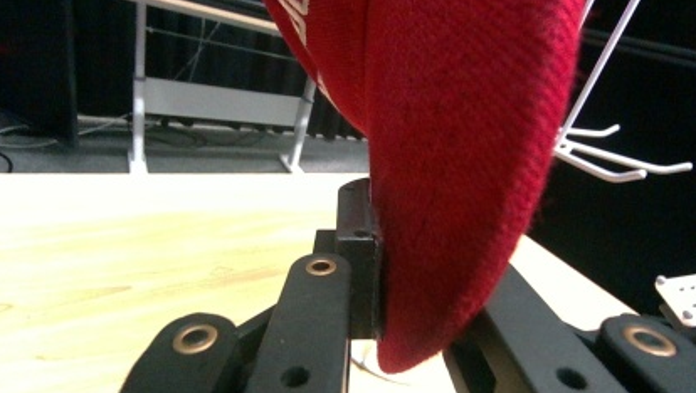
Q: Point to the red brim, then give the depth in centimeters. (Use 'N/A' if it's out of view.)
A: <461, 148>, 5 cm
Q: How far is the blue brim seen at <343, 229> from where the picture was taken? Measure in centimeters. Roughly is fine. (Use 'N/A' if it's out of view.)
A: N/A
